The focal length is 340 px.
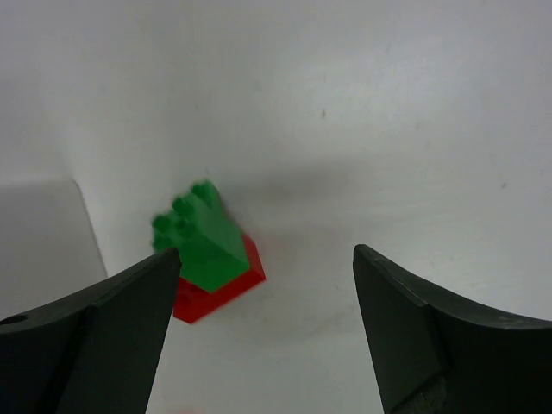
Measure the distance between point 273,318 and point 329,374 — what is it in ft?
0.20

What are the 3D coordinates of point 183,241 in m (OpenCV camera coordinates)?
(-0.051, 0.018, 0.185)

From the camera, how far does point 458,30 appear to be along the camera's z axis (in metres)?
0.21

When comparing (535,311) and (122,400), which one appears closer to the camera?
(122,400)

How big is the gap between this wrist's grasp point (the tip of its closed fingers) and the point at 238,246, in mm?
72

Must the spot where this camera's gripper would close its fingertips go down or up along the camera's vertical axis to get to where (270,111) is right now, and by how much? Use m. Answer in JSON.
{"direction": "up", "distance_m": 0.086}

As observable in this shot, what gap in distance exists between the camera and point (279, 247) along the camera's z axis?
249 millimetres

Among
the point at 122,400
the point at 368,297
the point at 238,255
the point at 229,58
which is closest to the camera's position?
the point at 122,400

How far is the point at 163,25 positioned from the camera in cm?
23.2

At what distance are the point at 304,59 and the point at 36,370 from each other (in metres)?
0.22

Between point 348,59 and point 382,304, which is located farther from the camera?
point 348,59

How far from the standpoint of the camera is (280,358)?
264 millimetres

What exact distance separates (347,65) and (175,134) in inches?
5.03

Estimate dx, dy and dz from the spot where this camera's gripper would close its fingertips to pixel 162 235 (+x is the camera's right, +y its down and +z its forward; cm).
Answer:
(-5.9, -0.4, 4.1)

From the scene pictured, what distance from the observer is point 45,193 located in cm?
26.2

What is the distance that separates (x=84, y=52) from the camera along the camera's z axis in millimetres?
242

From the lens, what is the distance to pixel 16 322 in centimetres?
7.3

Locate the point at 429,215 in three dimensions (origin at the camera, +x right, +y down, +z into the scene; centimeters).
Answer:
(10.5, 0.4, 23.3)

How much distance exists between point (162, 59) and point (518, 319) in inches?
9.72

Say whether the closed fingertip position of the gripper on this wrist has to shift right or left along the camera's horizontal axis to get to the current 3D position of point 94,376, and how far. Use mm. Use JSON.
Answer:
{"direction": "left", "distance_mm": 39}

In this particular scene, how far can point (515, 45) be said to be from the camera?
210 mm

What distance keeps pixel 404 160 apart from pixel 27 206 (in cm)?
28.7

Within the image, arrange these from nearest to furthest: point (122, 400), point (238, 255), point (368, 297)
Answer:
point (122, 400), point (368, 297), point (238, 255)

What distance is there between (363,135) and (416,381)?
175 mm

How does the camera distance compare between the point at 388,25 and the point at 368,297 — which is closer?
the point at 368,297

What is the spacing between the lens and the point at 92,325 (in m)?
0.08

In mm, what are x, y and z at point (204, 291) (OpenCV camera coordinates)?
(-47, 52, 218)
